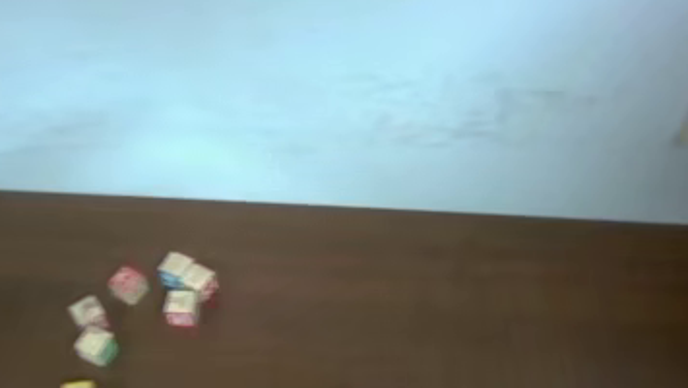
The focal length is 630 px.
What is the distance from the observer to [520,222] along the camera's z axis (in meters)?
0.858

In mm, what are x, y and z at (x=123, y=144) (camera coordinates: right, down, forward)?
(-284, -65, 785)

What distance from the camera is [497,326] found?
740 millimetres

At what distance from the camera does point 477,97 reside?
72.8 centimetres

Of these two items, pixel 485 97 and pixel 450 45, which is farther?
pixel 485 97

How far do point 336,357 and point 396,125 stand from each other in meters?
0.275

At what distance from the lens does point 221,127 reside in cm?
76.1

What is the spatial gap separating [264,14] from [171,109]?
17.2 centimetres

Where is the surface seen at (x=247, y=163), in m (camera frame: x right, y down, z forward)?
(-0.126, -0.038, 0.807)

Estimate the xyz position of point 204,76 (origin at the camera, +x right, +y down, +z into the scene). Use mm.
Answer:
(-159, -133, 710)

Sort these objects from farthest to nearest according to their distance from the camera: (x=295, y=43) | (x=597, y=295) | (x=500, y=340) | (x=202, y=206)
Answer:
(x=202, y=206)
(x=597, y=295)
(x=500, y=340)
(x=295, y=43)

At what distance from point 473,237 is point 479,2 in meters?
0.305

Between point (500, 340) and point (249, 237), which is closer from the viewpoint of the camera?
point (500, 340)

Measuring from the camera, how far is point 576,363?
2.342 feet

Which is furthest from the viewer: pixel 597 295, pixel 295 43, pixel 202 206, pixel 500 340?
pixel 202 206

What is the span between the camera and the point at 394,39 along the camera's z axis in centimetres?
67.6

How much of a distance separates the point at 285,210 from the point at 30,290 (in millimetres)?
349

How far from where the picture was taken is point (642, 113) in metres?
0.740

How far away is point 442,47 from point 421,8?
0.050 m

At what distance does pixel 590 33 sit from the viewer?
0.672 metres

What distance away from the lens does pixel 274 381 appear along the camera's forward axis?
671 millimetres

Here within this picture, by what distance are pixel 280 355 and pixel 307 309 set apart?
0.071 m

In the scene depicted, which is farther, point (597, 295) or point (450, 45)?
point (597, 295)
